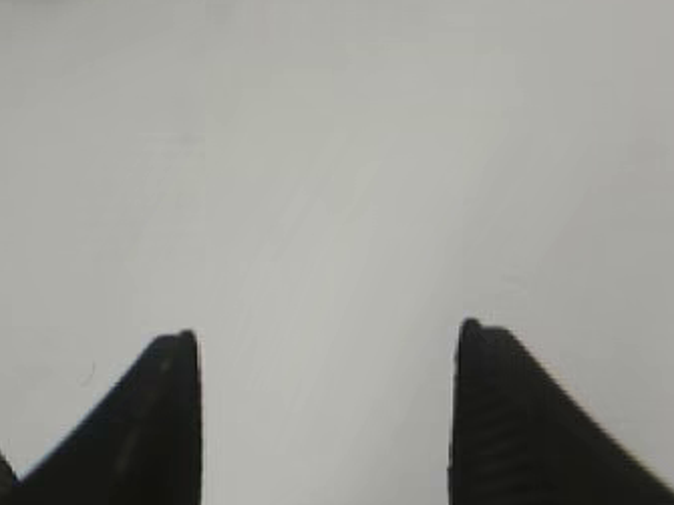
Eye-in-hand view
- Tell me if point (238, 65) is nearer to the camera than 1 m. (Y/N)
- Y
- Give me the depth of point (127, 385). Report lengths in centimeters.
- about 10.3 cm
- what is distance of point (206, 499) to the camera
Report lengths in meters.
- about 0.339 m
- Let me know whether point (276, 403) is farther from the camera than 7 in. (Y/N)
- Y
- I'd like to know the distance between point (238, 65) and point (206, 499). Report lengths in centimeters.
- about 19.6 cm
